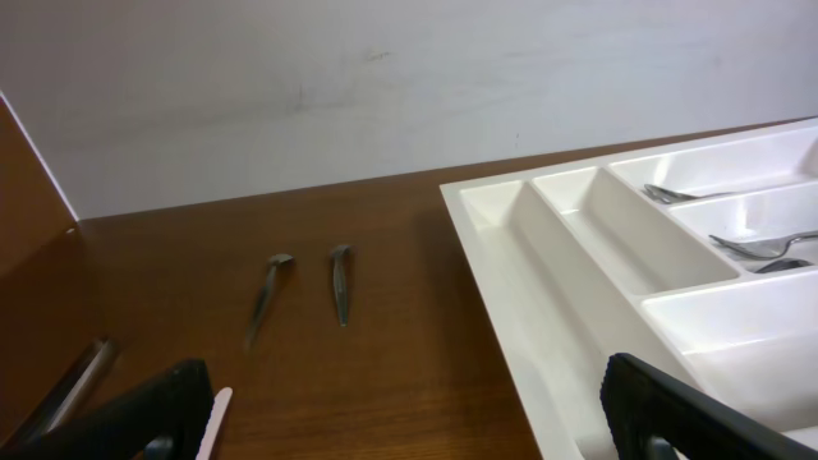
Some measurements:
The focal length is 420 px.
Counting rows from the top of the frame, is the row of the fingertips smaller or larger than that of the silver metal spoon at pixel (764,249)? Larger.
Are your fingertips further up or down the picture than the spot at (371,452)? Up.
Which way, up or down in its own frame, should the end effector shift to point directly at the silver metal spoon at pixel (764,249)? Down.
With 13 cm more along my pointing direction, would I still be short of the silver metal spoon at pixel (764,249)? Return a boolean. True
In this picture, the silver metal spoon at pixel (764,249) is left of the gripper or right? Right.
